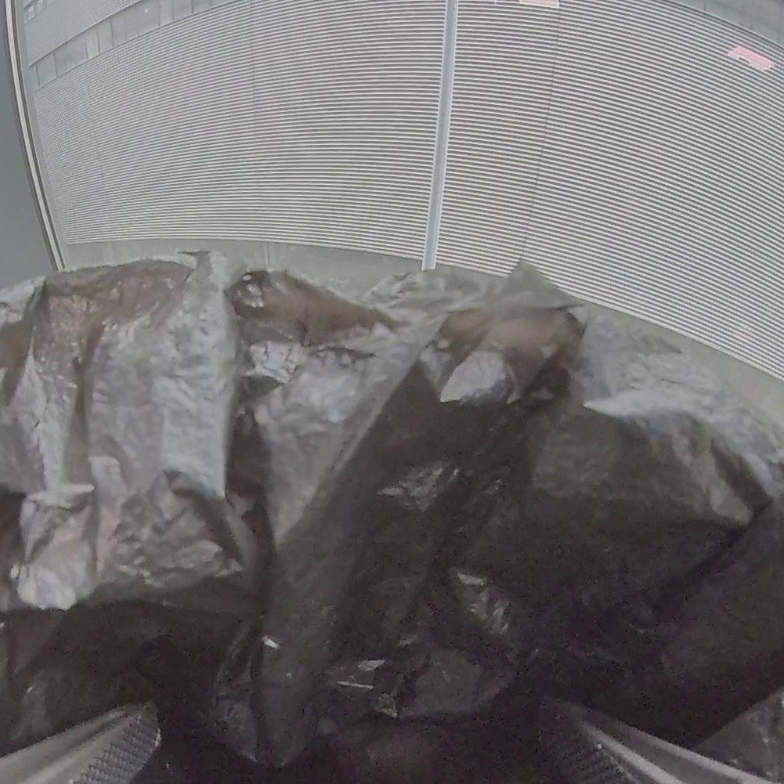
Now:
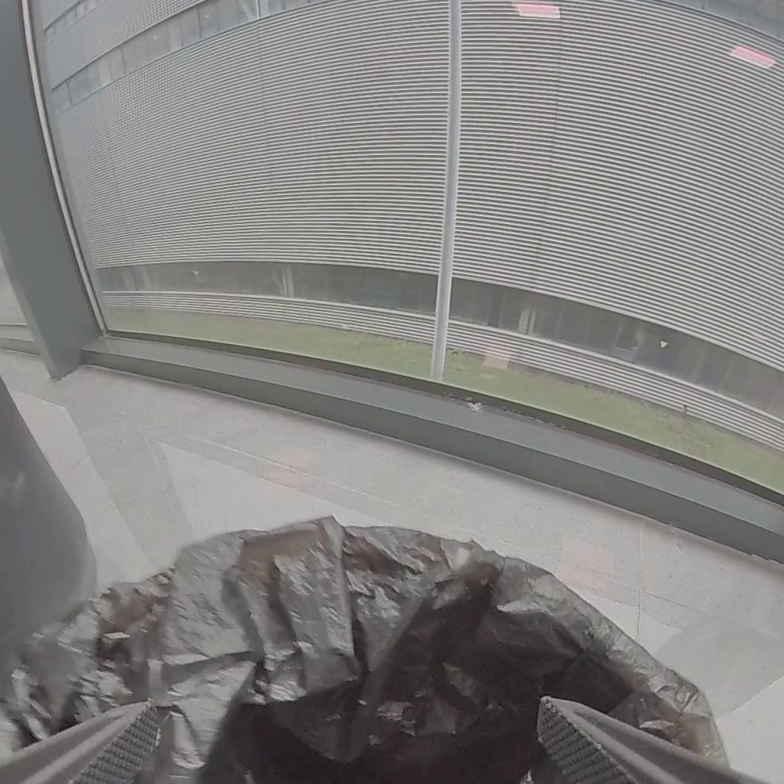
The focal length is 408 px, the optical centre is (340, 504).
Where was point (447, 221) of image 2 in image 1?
[434, 199]
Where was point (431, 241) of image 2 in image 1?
[416, 223]
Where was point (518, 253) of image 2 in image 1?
[508, 235]
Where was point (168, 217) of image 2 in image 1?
[144, 192]
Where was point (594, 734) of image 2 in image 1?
on the gripper
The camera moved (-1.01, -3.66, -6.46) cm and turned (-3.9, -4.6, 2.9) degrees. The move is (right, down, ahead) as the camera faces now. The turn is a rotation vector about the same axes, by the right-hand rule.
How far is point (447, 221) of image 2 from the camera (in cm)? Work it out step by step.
In image 1: (434, 199)
Lens distortion: too large to triangulate
Depth ≈ 42.1 cm
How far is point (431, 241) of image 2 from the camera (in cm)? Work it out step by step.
In image 1: (416, 223)
Lens distortion: too large to triangulate
Depth ≈ 44.7 cm
